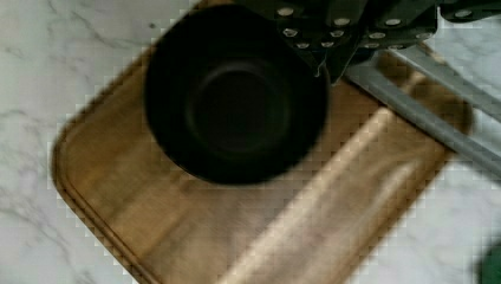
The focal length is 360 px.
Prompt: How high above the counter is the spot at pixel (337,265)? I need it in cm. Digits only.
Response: 1.5

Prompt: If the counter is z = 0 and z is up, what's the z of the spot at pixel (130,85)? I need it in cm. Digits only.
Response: 1.6

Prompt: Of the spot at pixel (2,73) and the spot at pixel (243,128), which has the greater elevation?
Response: spot at pixel (243,128)

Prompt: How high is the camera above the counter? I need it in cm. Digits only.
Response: 39.6

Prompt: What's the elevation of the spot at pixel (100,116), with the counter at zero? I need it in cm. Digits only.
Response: 1.6

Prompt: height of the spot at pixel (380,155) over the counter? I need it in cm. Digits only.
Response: 1.5

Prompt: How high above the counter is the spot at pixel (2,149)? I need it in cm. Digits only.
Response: 0.0

